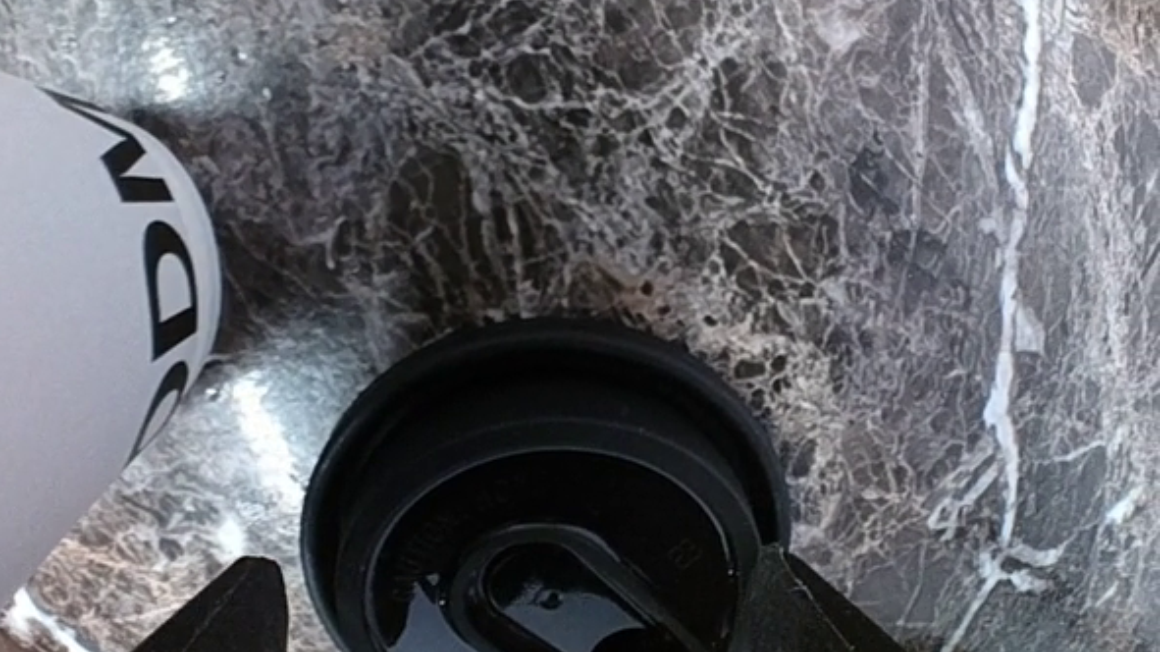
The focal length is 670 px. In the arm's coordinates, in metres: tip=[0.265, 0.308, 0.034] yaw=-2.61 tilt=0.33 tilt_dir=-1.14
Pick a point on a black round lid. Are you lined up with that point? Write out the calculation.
Black round lid: at (546, 501)
Spot straight below the gripper: (514, 572)
Offset right in the picture ≈ 0.005 m
Offset up in the picture ≈ 0.013 m
Picture right, in the arm's axes = (cos(yaw), sin(yaw)) = (cos(-2.61), sin(-2.61)) = (-0.862, -0.507)
Picture up, in the arm's axes = (-sin(yaw), cos(yaw)) = (0.507, -0.862)
Move = offset right * picture right + offset up * picture up = 0.005 * (-0.862, -0.507) + 0.013 * (0.507, -0.862) = (0.002, -0.014) m
New position = tip + move = (0.265, 0.308) + (0.002, -0.014) = (0.267, 0.294) m
Distance to move = sqrt(0.002^2 + (-0.014)^2) = 0.014 m
Lined up (within 0.02 m)? 0.014 < 0.02, so yes
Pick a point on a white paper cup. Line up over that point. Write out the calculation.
White paper cup: at (63, 275)
Spot straight below the gripper: (514, 572)
Offset right in the picture ≈ -0.048 m
Offset up in the picture ≈ 0.054 m
Picture right, in the arm's axes = (cos(yaw), sin(yaw)) = (cos(-2.61), sin(-2.61)) = (-0.862, -0.507)
Picture up, in the arm's axes = (-sin(yaw), cos(yaw)) = (0.507, -0.862)
Move = offset right * picture right + offset up * picture up = -0.048 * (-0.862, -0.507) + 0.054 * (0.507, -0.862) = (0.069, -0.022) m
New position = tip + move = (0.265, 0.308) + (0.069, -0.022) = (0.334, 0.286) m
Distance to move = sqrt(0.069^2 + (-0.022)^2) = 0.072 m
Lined up before the move (within 0.02 m)? 0.072 >= 0.02, so no
